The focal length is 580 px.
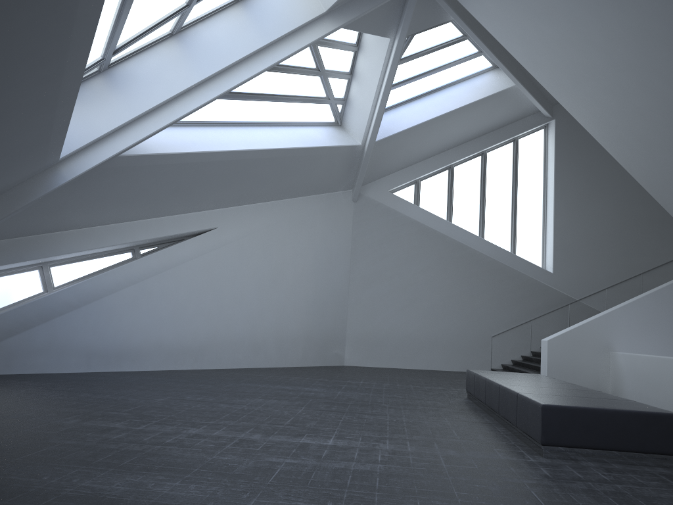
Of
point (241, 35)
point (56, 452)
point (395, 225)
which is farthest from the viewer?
point (395, 225)

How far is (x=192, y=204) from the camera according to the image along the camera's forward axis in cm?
1458

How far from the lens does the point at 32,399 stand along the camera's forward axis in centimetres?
811

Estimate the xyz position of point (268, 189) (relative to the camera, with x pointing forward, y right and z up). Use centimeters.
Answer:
(1648, -192, 177)

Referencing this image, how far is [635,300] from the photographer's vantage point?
14790 mm

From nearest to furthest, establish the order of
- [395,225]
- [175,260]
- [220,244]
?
[175,260] < [220,244] < [395,225]

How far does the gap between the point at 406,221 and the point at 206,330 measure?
28.4 feet

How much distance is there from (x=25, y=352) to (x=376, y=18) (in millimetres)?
10789

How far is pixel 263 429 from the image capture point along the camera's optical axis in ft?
22.8

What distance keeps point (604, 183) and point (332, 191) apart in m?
10.8

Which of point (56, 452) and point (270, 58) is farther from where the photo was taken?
point (270, 58)

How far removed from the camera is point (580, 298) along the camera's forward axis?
70.3 feet

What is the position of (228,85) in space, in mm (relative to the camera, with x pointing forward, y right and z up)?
(12006, -2227, 3446)

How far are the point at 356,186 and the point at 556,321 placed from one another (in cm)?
886

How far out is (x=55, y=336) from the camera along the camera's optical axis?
38.2 feet

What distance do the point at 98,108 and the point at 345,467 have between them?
8575mm

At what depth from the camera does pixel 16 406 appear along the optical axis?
743 centimetres

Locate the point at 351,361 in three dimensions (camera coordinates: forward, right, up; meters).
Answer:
(19.53, 0.52, -3.67)

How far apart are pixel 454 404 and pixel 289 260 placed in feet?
26.6

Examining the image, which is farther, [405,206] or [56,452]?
[405,206]

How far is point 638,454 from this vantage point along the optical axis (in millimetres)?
6207

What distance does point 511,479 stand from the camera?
5.24 m

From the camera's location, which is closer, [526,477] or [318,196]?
[526,477]
